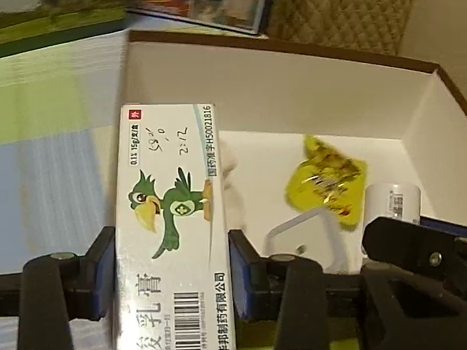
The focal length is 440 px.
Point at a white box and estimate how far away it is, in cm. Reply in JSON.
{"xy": [175, 286], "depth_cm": 12.9}
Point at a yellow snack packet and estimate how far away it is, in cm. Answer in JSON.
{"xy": [331, 180], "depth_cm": 41.7}
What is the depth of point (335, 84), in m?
0.43
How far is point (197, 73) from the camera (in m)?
0.42
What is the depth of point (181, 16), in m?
0.63
